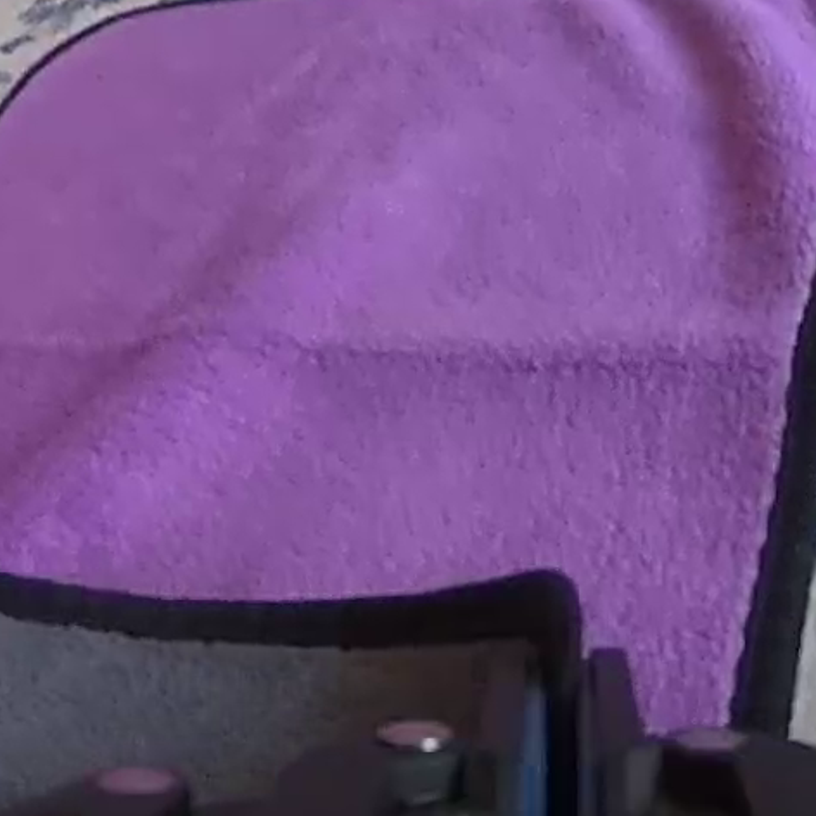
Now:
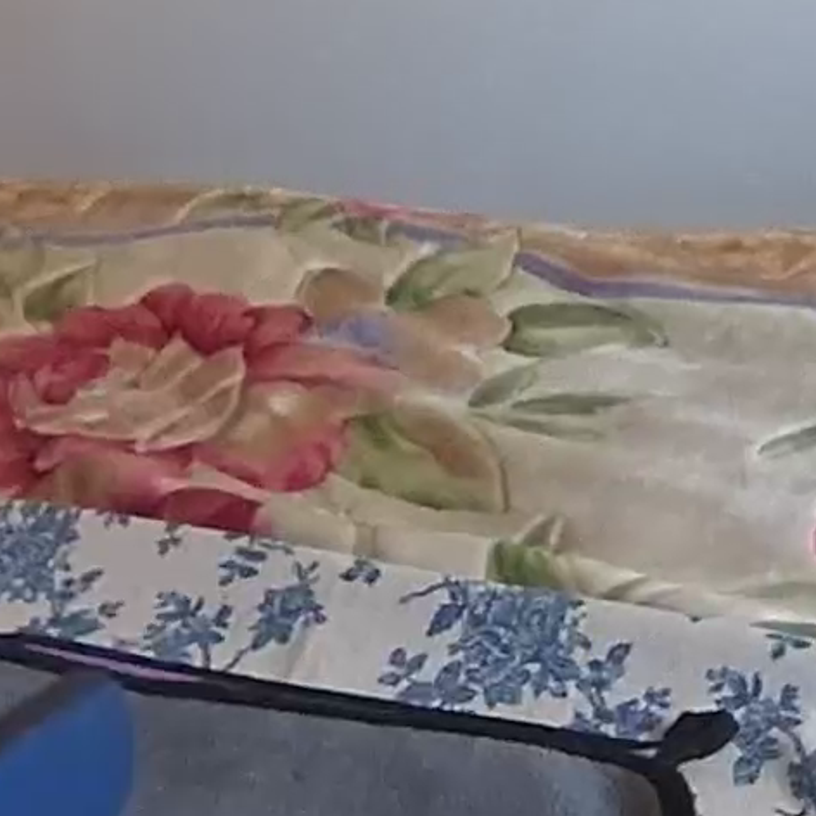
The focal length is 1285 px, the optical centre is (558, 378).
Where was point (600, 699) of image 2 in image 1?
out of view
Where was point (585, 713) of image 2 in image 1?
out of view
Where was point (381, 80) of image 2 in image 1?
out of view
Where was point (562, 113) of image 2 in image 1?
out of view
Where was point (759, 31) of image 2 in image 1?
out of view
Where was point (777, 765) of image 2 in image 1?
out of view
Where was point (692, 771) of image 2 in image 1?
out of view
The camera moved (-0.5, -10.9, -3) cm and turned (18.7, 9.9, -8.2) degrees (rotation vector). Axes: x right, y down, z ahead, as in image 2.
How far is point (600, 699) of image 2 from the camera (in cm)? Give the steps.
Same point in image 1: out of view, so can't triangulate
Depth ~ 42.5 cm
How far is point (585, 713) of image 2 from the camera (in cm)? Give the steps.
Same point in image 1: out of view, so can't triangulate
Depth ~ 41.7 cm
